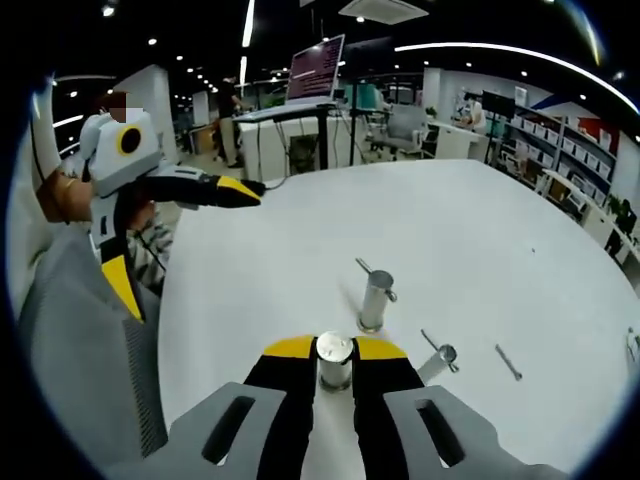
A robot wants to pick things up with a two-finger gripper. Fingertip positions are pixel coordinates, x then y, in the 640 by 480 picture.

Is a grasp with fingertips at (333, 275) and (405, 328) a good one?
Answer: Yes

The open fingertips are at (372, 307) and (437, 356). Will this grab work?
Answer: No

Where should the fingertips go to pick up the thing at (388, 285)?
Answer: [[341, 274], [401, 324]]

